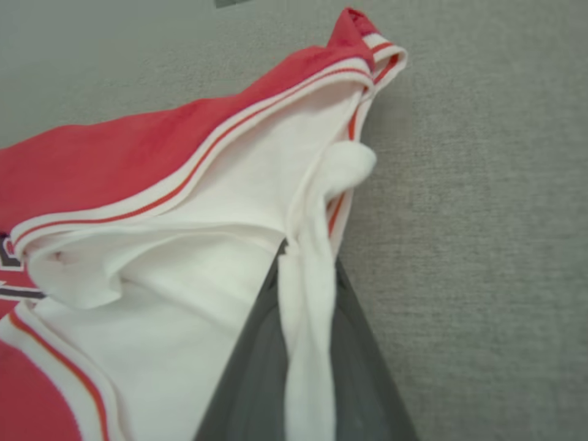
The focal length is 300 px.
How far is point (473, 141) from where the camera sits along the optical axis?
0.123 m

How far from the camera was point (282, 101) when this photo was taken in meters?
0.120

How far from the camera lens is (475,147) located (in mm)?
121

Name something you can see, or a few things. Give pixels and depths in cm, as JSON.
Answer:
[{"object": "garment", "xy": [86, 172], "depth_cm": 15.9}]

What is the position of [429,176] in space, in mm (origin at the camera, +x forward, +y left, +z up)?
(119, -54, 17)

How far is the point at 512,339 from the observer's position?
0.279ft

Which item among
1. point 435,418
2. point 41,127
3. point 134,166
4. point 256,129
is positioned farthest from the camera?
point 41,127

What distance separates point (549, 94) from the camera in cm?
12.8

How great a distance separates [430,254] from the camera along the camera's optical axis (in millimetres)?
103

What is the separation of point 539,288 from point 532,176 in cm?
4.4

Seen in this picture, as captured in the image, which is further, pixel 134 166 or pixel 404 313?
pixel 134 166

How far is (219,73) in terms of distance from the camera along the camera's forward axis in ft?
0.655

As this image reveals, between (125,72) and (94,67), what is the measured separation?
1.99 inches

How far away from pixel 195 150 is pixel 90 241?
0.185 feet

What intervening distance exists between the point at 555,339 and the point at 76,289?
160 millimetres

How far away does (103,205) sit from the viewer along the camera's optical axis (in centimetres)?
13.8

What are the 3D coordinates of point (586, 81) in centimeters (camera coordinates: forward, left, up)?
(12.7, -12.9, 6.1)

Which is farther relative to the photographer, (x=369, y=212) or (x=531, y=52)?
(x=531, y=52)
